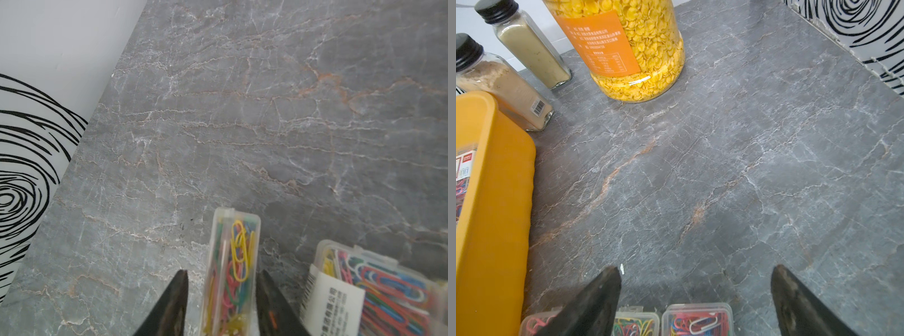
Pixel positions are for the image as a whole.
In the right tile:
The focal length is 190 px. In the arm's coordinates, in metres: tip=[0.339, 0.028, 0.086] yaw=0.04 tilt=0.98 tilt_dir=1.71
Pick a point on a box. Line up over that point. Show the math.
Box: at (499, 203)
Going straight down, the gripper lands at: (709, 277)
Error right in the picture ≈ -0.182 m
Error up in the picture ≈ 0.052 m
Picture right, in the arm's axes = (cos(yaw), sin(yaw)) = (cos(0.04), sin(0.04)) = (0.999, 0.040)
Picture up, in the arm's axes = (-sin(yaw), cos(yaw)) = (-0.040, 0.999)
Move = error right × picture right + error up × picture up = -0.182 × (0.999, 0.040) + 0.052 × (-0.040, 0.999) = (-0.184, 0.045) m
New position = tip + move = (0.339, 0.028) + (-0.184, 0.045) = (0.155, 0.073) m
Length of the move = √((-0.184)² + 0.045²) = 0.189 m
Lined up to begin with (within 0.02 m)? 0.189 ≥ 0.02, so no
